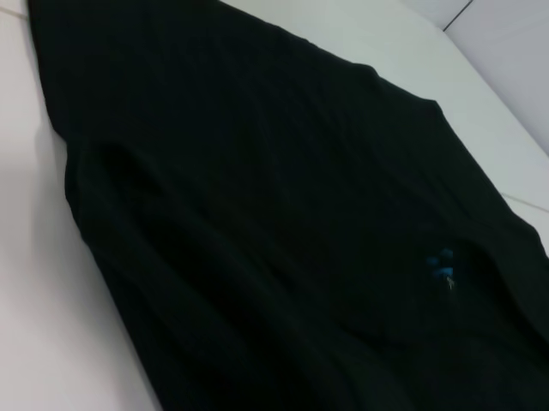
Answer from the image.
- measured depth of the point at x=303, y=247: 12.1 in
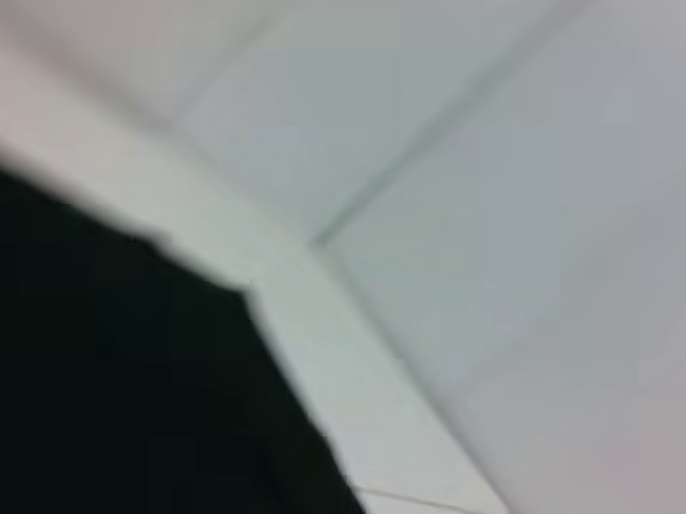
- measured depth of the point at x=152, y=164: 33.3 in
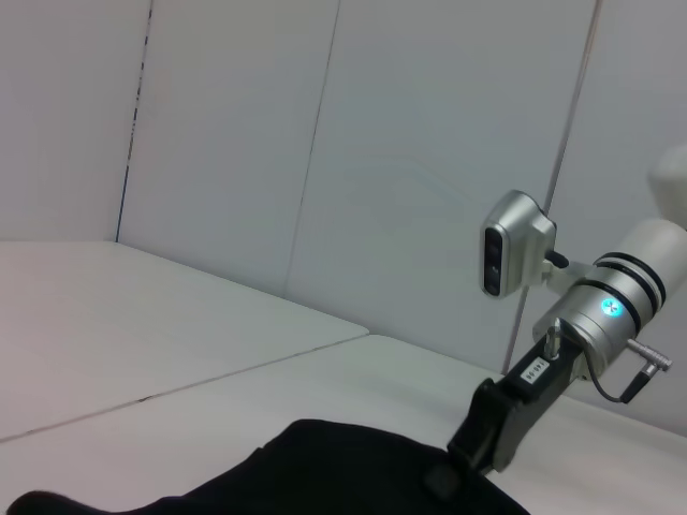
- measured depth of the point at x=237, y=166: 42.9 in
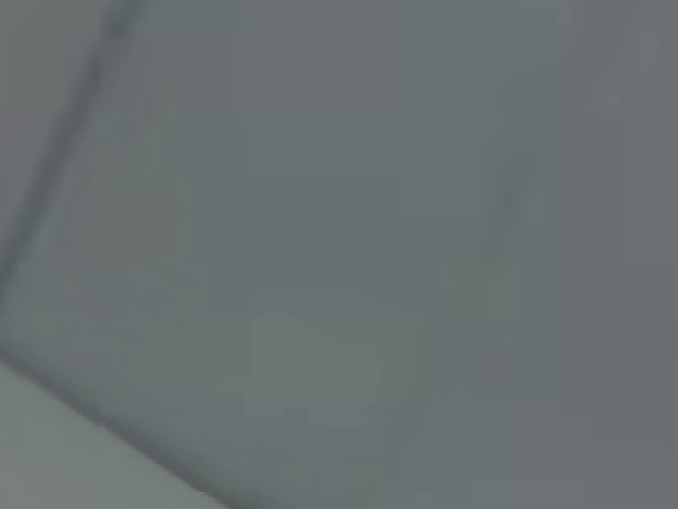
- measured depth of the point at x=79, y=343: 42.4 in
